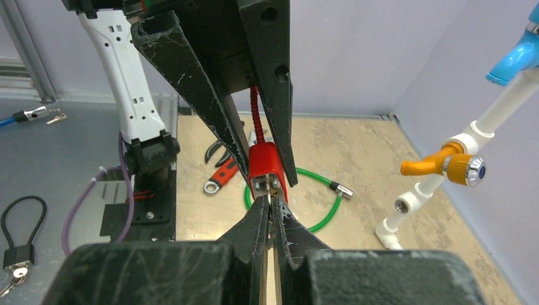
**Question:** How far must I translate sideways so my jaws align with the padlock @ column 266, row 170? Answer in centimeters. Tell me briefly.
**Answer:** 0.3 centimetres left.

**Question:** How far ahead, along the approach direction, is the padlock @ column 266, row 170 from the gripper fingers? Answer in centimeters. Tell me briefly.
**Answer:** 1.4 centimetres more.

